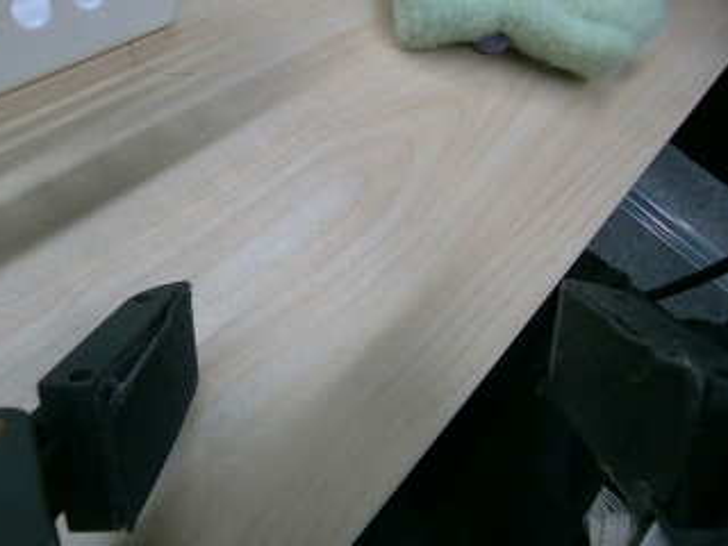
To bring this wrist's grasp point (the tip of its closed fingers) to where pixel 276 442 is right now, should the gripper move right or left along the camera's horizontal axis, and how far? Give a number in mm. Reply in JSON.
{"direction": "left", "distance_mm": 22}

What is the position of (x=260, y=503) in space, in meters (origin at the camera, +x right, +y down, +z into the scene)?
(-0.021, 0.047, 0.099)

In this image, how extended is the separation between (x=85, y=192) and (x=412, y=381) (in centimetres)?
9.3

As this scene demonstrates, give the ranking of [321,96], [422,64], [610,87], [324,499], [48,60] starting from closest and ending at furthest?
[324,499] < [48,60] < [321,96] < [422,64] < [610,87]

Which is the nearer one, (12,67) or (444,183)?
(12,67)

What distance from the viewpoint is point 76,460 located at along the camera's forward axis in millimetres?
60

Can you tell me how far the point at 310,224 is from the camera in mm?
133

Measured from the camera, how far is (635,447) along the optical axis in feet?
0.243

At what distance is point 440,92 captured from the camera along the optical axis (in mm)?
172

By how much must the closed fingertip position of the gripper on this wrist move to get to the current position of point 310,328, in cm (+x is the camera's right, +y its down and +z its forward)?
(-1.6, 0.6, 0.5)

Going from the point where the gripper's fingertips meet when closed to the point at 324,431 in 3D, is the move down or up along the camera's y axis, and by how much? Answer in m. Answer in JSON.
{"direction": "down", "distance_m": 0.028}

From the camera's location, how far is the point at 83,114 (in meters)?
0.128

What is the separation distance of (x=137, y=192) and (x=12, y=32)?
0.151 feet

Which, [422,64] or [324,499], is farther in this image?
[422,64]

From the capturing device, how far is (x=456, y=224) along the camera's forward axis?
0.147 m

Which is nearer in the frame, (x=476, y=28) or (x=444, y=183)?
(x=444, y=183)

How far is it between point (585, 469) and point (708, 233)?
118.6cm

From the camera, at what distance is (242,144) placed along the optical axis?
0.454 feet

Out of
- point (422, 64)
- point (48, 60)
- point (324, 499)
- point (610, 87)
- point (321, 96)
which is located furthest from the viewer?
point (610, 87)

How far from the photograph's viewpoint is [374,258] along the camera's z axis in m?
0.134

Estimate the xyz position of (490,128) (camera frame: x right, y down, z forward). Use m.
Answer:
(0.043, -0.049, 0.170)

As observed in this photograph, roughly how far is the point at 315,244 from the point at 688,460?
0.091m

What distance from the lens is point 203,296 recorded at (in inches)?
4.53

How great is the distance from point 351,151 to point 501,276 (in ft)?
0.188

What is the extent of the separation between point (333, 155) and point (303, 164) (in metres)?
0.010

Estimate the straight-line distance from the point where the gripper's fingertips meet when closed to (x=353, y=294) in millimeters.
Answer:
14

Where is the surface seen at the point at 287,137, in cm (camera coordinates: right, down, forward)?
(-2.3, -4.0, 14.4)
